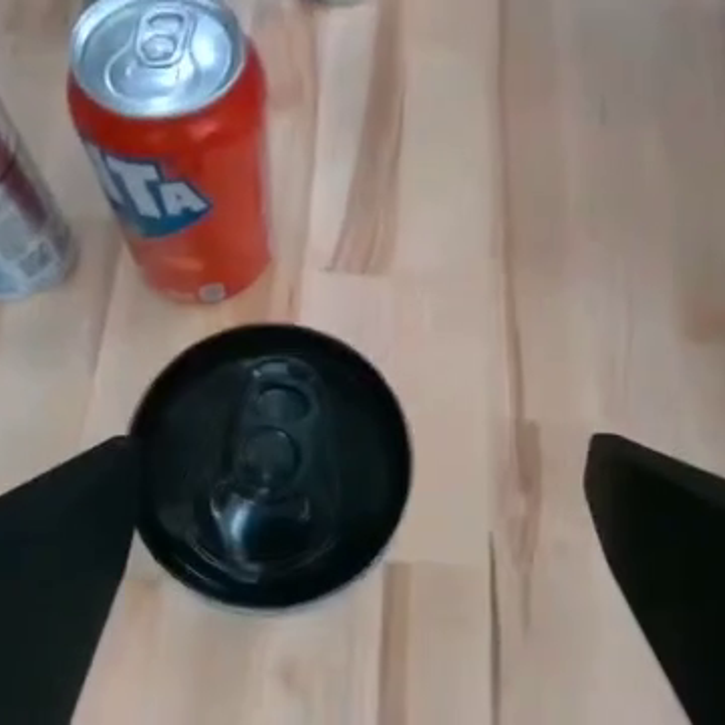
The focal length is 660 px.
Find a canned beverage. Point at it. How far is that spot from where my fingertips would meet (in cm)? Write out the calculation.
Where the fingertips would meet: at (376, 469), depth: about 10.9 cm
Canned beverage: at (168, 73), depth: about 19.4 cm
Ahead = object depth - fingertip depth = 19.4 - 10.9 = 8.5 cm
Right of the fingertips: about -5.4 cm
Down from the fingertips: about -10.3 cm
Distance = sqrt(ahead^2 + right^2 + down^2) = sqrt(8.5^2 + (-5.4)^2 + (-10.3)^2) = 14.4 cm
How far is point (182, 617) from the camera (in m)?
0.255
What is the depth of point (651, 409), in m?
0.294
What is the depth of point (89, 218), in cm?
31.5
